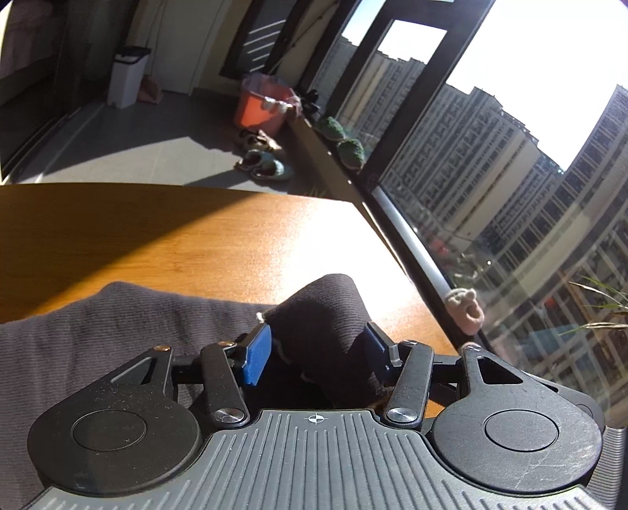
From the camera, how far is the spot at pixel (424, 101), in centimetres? 110.0 centimetres.
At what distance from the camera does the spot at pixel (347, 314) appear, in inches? The depth is 6.2 inches.
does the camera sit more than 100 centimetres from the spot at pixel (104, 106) yes
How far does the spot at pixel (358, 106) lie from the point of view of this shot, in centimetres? 162.3 centimetres, roughly.
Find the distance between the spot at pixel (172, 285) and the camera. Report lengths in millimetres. 187 millimetres.
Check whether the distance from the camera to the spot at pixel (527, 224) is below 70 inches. yes
